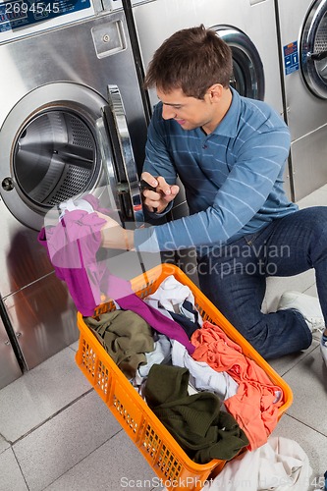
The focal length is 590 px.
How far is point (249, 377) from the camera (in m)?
1.73
